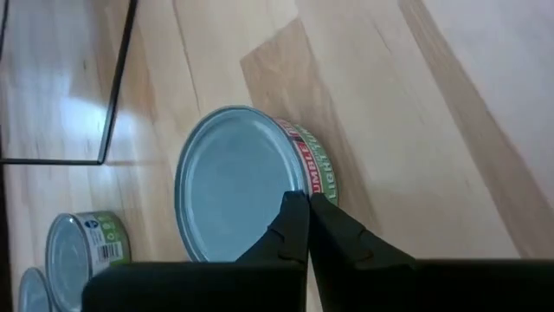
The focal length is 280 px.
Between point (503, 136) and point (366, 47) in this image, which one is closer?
point (503, 136)

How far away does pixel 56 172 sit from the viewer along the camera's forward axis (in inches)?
12.79

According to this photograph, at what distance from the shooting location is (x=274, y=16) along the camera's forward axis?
160mm

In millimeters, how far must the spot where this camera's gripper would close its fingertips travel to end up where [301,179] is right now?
11

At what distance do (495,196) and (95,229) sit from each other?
26.1cm

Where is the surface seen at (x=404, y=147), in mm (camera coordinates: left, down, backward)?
(-53, -5, -118)

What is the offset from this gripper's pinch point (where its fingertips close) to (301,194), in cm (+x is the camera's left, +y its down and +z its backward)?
(0.2, -0.6, 0.5)

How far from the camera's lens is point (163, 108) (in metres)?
0.21

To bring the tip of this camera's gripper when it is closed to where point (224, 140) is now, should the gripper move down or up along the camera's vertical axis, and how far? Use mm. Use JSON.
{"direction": "up", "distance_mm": 28}

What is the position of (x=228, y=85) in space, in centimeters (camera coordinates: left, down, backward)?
(3.2, -4.6, -17.7)

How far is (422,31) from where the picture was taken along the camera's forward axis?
0.382ft

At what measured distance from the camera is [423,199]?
0.11m

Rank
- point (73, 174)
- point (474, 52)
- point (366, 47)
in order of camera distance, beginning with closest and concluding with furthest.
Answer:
point (474, 52)
point (366, 47)
point (73, 174)

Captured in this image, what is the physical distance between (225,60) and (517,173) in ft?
0.52

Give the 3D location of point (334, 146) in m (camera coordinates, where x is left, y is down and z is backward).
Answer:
(-0.027, -0.006, -0.136)

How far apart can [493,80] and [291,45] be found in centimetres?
9.4

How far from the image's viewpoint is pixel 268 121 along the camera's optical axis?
120 mm

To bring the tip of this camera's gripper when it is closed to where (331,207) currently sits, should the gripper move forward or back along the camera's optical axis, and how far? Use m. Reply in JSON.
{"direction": "back", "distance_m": 0.019}

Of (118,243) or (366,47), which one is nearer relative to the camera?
(366,47)

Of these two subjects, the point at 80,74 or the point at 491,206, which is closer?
the point at 491,206

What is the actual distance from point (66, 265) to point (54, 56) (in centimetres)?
26.8

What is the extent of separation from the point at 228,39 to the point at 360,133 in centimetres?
10.9

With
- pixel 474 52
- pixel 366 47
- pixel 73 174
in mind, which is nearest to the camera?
pixel 474 52

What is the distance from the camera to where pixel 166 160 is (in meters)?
0.21

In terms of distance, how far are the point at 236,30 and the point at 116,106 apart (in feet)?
0.49

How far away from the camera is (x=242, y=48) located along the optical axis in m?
0.17

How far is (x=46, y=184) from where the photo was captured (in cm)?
34.0
